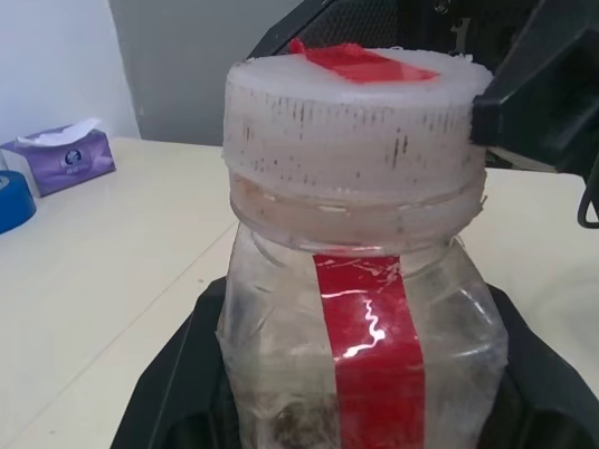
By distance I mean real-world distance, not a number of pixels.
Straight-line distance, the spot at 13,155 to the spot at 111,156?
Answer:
Around 124 mm
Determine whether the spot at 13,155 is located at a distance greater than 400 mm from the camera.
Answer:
Yes
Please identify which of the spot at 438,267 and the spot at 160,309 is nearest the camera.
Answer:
The spot at 438,267
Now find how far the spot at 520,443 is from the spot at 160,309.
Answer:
Around 352 mm
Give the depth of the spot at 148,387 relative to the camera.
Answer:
Around 62 mm
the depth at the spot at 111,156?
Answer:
Around 660 mm
